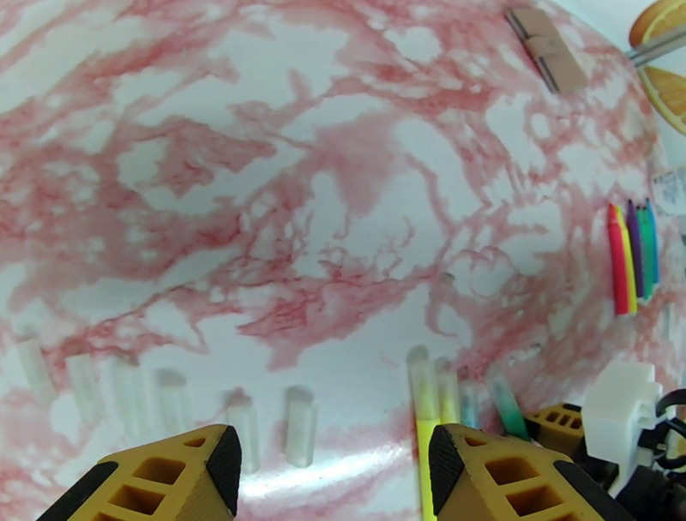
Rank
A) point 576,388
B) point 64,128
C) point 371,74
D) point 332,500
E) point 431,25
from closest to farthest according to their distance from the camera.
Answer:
1. point 64,128
2. point 332,500
3. point 371,74
4. point 431,25
5. point 576,388

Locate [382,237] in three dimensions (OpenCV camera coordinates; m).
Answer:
(0.027, -0.016, 0.210)

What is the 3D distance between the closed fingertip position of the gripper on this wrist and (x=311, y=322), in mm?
105

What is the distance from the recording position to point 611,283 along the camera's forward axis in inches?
11.62

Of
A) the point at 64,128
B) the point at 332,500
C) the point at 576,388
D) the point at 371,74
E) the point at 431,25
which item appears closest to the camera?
the point at 64,128

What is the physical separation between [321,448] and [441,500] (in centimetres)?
12.5

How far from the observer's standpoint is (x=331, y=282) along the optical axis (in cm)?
19.8

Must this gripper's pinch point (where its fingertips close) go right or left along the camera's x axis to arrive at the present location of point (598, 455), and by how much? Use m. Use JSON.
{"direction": "right", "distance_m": 0.138}

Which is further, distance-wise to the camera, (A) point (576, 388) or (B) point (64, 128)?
(A) point (576, 388)

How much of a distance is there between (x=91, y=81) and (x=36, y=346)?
0.158 metres

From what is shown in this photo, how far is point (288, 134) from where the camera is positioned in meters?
0.196

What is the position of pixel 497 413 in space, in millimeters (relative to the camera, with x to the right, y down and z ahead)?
(119, 109, 231)

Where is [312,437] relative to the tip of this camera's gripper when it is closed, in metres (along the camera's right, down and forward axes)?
(-0.016, 0.048, 0.097)

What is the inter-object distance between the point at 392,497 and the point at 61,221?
260 mm

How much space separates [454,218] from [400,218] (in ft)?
0.136

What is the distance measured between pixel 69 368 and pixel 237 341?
0.325 ft

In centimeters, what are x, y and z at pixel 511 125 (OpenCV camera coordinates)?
(14.4, -11.5, 25.6)

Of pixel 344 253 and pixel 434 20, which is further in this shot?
pixel 434 20

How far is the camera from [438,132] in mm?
230

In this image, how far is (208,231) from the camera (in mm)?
179

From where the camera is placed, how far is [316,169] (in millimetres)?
200

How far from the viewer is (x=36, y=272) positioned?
0.474 ft

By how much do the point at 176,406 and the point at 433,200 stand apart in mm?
193

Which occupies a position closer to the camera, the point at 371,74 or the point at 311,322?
the point at 311,322

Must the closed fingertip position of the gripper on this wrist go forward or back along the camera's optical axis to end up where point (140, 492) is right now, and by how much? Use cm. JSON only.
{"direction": "back", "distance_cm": 3.5}

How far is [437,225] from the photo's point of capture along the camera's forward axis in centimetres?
22.3

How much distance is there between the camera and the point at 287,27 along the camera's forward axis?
200 millimetres
